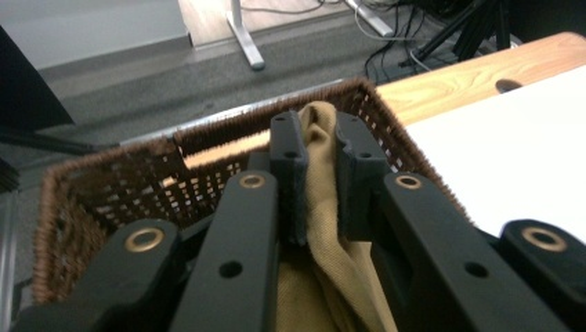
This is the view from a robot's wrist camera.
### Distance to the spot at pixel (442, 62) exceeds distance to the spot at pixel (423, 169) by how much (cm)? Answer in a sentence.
The depth gap between the spot at pixel (423, 169) and the farther spot at pixel (442, 62) is 126.2 centimetres.

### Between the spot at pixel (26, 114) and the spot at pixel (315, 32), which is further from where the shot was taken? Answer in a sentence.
Of the spot at pixel (315, 32) and the spot at pixel (26, 114), the one farther from the camera is the spot at pixel (315, 32).

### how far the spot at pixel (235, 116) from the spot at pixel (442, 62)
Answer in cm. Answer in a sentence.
The Euclidean distance from the spot at pixel (235, 116) to the spot at pixel (442, 62) measures 154.4 centimetres.

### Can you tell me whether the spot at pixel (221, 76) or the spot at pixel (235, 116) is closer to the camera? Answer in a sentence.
Of the spot at pixel (221, 76) and the spot at pixel (235, 116), the camera is closer to the spot at pixel (235, 116).

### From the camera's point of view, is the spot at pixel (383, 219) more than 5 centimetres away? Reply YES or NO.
YES.

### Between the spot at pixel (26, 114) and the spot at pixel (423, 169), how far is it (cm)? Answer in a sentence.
As the crow flies, the spot at pixel (423, 169) to the spot at pixel (26, 114) is 123.8 centimetres.

